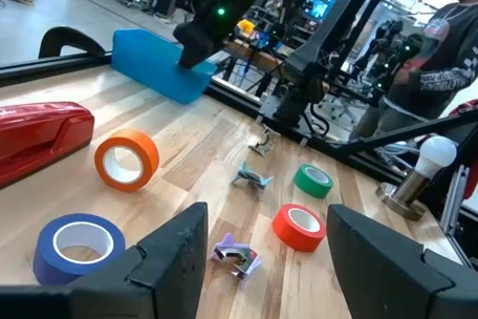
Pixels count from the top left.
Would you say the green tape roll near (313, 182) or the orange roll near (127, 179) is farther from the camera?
the green tape roll
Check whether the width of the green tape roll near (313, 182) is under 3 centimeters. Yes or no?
no
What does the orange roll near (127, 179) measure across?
6.6 centimeters
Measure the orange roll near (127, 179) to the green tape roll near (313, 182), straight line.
30.0 centimeters
